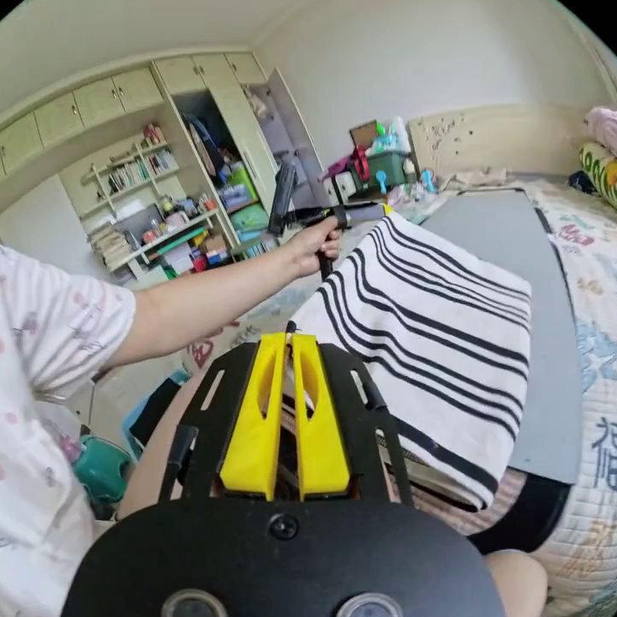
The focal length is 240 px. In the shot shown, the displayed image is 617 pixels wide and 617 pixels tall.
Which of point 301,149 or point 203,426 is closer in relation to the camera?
point 203,426

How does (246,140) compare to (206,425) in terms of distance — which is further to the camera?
(246,140)

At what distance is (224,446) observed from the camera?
0.06m

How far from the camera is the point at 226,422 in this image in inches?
2.72

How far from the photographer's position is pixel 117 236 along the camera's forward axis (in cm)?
227.2

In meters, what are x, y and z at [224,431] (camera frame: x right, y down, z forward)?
(-0.026, 0.038, 0.066)

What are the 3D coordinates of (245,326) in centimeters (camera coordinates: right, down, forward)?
(-22.7, 6.1, 85.1)

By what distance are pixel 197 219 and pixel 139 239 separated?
32.74 inches

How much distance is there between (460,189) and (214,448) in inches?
104.07

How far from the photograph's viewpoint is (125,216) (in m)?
2.70

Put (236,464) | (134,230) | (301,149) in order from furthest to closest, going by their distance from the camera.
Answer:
(301,149)
(134,230)
(236,464)

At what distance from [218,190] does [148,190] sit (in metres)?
1.10

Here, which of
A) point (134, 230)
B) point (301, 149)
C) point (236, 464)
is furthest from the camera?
point (301, 149)

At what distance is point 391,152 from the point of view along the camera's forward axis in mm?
2459

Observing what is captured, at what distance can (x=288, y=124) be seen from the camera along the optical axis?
3.41 metres

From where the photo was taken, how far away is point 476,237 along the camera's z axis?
0.82m

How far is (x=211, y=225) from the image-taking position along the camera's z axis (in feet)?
10.21

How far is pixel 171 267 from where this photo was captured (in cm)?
303.3

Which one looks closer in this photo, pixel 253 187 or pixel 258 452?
pixel 258 452

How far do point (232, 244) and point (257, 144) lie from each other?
162.6 centimetres

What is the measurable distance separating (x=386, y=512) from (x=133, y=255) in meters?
3.25

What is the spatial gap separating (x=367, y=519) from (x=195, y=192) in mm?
3974

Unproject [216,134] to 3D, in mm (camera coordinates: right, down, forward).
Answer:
(-1254, -2580, 2889)
